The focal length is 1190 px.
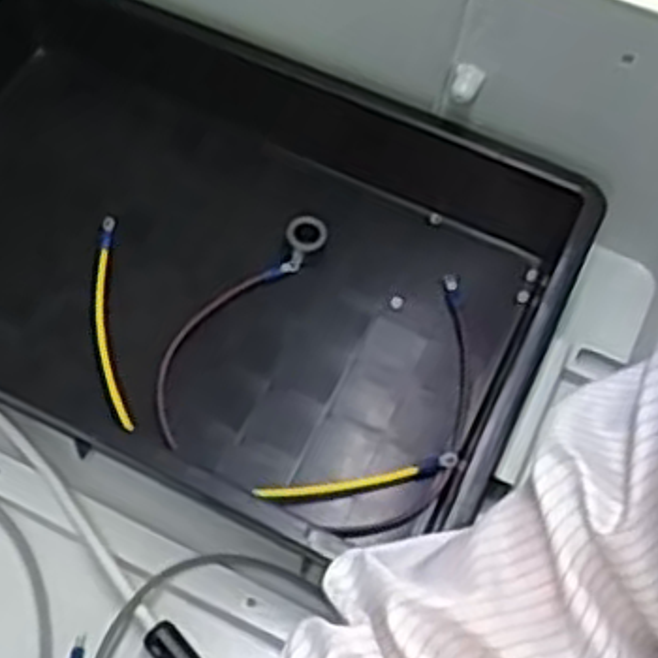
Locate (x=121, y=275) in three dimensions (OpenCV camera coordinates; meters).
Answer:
(-0.137, -0.035, 0.777)

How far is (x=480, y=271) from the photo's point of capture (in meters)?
0.80

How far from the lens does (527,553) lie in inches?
17.36

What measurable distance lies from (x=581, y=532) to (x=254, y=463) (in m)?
0.32

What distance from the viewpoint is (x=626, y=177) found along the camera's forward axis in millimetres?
762

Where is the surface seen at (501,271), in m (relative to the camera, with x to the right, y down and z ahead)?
(0.113, -0.039, 0.807)

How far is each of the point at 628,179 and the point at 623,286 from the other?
108 mm

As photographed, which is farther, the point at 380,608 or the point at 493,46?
the point at 493,46

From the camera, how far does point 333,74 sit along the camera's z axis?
2.639ft

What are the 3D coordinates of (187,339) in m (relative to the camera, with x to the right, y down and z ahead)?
(-0.090, 0.007, 0.754)

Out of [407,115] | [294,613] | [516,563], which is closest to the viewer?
[516,563]

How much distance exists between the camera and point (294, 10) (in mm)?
773

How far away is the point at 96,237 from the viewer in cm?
79.0

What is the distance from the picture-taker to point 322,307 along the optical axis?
771mm

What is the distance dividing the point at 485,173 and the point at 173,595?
1.072ft

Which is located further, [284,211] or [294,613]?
[284,211]

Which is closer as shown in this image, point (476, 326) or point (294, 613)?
point (294, 613)

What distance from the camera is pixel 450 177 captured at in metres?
0.79

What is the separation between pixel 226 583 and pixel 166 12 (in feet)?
1.25

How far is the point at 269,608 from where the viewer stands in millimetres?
695

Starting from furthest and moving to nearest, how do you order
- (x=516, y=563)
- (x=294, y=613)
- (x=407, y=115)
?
(x=407, y=115) → (x=294, y=613) → (x=516, y=563)

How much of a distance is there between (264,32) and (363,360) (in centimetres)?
23.5
